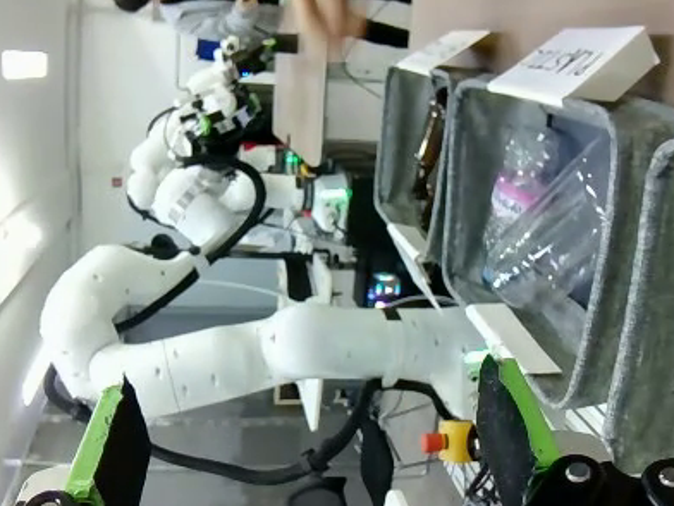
If I'm looking through this camera, how far away is the spot at x=513, y=350?
Options: 13.5 inches | 8.8 inches | 20.6 inches
Answer: 20.6 inches
How far into the scene is the spot at x=650, y=150, counting from the camera?
Options: 14.4 inches | 22.9 inches | 36.2 inches | 57.3 inches
Answer: 14.4 inches
is the camera less than 300 inches away from the spot at x=49, y=190
Options: Yes | No
Answer: Yes
How far away does the spot at x=667, y=434 sit from the point where this was shot?
Options: 8.3 inches | 15.1 inches
Answer: 15.1 inches
Which of the spot at x=516, y=451 and the spot at x=398, y=186 is at the greater distance from the camera?
Options: the spot at x=398, y=186 | the spot at x=516, y=451
Answer: the spot at x=398, y=186
